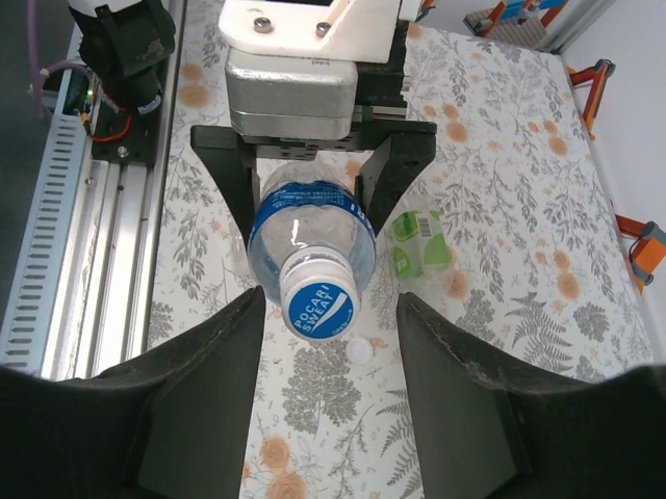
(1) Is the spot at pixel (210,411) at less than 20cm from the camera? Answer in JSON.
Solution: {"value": true}
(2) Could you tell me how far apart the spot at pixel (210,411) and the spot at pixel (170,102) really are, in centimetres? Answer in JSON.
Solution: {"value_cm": 53.8}
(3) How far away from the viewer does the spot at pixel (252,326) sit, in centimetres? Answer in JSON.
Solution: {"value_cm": 12.9}
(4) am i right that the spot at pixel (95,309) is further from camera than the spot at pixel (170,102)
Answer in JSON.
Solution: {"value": false}
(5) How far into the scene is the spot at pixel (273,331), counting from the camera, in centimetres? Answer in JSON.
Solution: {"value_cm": 47.0}
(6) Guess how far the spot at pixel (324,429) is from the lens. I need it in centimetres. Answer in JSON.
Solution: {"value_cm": 44.5}
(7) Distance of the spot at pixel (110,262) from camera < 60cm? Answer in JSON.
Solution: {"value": true}
